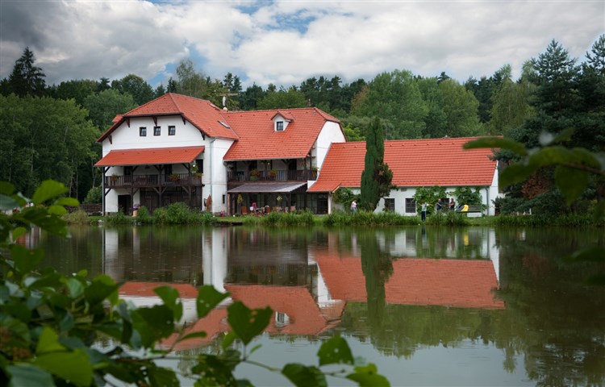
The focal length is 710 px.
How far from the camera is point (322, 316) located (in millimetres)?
9984

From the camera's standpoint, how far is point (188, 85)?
7462cm

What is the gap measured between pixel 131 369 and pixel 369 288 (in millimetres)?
10955

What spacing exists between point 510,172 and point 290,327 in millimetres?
7898

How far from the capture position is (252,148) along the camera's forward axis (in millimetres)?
48844

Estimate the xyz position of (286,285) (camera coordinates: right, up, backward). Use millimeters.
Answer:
(-292, -1712, -13242)

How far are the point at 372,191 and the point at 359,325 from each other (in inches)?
1245

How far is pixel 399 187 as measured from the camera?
43.5 metres

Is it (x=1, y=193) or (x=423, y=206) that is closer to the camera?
(x=1, y=193)

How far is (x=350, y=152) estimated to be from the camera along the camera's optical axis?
4844 cm

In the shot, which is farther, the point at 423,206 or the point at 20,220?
the point at 423,206

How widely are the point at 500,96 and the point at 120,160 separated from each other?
33.1m

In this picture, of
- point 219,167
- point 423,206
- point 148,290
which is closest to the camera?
point 148,290

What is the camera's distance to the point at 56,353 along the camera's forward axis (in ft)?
4.52

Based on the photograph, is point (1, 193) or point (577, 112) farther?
point (577, 112)

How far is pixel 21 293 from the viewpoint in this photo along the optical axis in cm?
196

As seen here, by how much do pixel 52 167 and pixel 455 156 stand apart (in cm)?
3289

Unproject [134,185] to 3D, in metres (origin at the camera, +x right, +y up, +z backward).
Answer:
(-11.51, 0.58, -48.88)

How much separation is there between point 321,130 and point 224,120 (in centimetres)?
834

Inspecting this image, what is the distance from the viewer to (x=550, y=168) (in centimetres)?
3070

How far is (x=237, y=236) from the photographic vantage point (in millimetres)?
29312

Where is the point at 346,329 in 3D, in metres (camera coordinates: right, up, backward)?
(0.56, -1.72, -9.03)

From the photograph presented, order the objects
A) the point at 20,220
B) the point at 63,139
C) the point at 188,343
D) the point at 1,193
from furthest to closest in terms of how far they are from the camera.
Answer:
the point at 63,139, the point at 188,343, the point at 20,220, the point at 1,193
